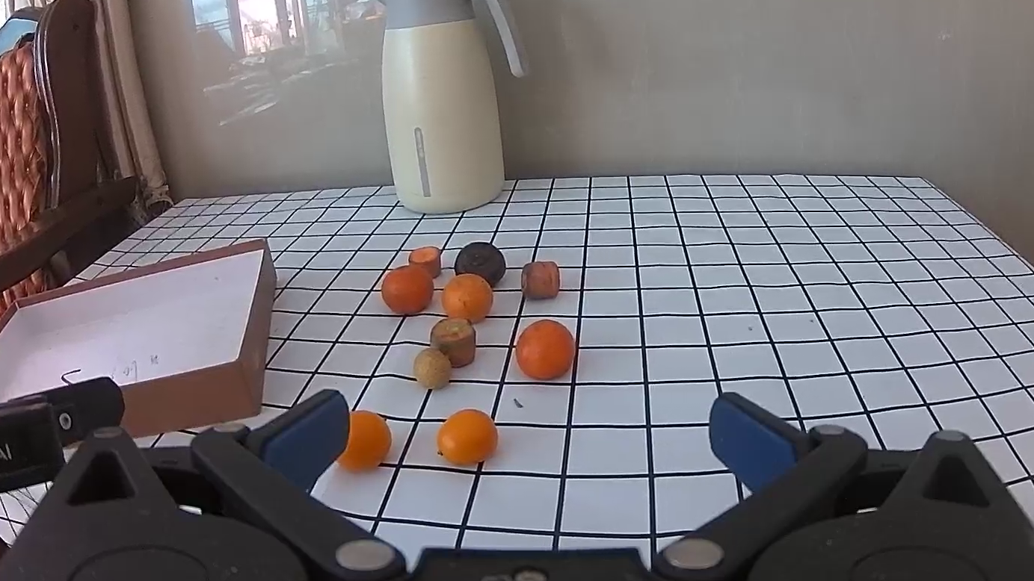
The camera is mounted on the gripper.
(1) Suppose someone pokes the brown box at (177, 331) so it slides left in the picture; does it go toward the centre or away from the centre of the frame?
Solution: away from the centre
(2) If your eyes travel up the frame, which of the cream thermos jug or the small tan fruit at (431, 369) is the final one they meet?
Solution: the cream thermos jug
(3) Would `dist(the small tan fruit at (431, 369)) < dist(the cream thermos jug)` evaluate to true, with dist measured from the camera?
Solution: yes
